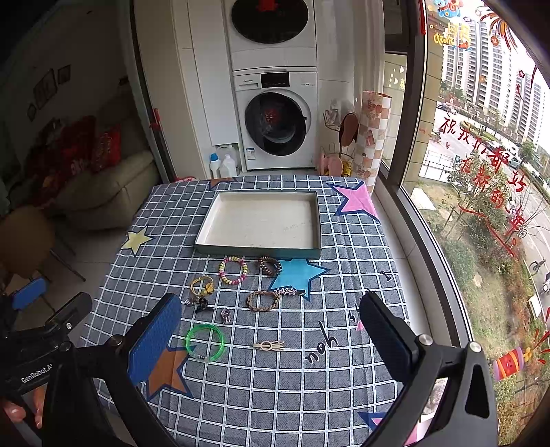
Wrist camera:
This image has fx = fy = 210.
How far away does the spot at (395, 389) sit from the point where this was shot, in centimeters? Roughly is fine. 25 cm
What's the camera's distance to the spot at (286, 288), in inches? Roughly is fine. 17 in
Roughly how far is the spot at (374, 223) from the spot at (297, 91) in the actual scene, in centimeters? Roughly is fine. 121 cm
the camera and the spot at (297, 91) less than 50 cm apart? No
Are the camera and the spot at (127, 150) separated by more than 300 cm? No
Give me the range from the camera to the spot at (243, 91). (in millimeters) 1251 mm
